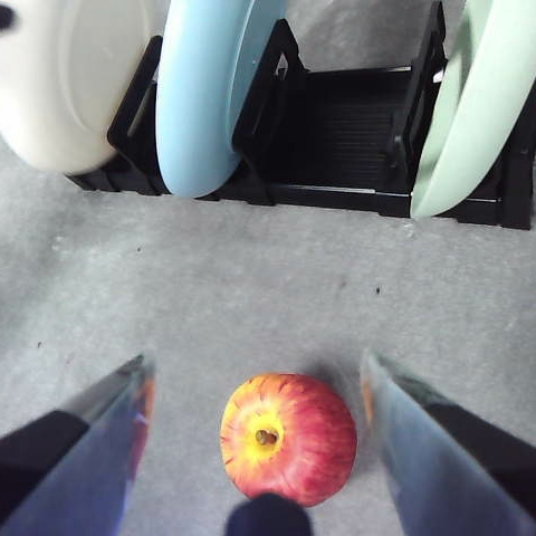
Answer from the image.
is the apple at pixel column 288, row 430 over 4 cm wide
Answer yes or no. yes
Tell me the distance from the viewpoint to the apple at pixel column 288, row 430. I'd estimate 10.0 in.
